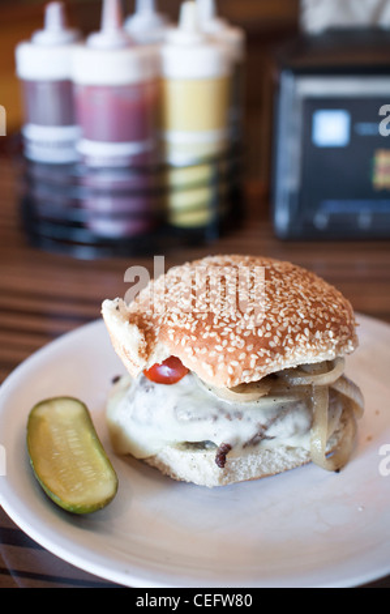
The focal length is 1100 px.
Are the camera and the hamburger separated by more than 10 inches?
a: Yes
b: No
Answer:
a
Are the camera and the top bun seen at (x=232, y=320) separated by more than 10 inches?
a: Yes
b: No
Answer:
a
Are the camera and the bottom bun seen at (x=234, y=465) separated by more than 46 inches?
a: No
b: Yes
Answer:
a
Are the camera and the burger patty separated by more than 30 inches?
a: Yes
b: No
Answer:
b
Are the camera and the pickle spear separated by more than 9 inches?
a: No
b: Yes
Answer:
b
Are the camera and the point at (x=347, y=468) separated by more than 30 inches?
a: No
b: Yes
Answer:
a
